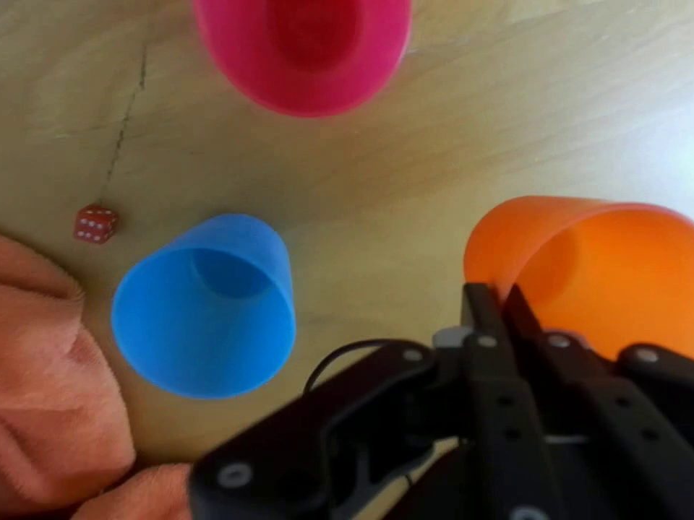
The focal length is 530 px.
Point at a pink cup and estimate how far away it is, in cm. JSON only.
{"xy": [307, 53], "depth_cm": 26.8}
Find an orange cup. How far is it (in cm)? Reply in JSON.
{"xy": [616, 266], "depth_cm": 22.5}
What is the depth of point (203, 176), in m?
0.29
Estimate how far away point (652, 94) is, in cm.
29.4
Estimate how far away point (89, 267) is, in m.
0.30
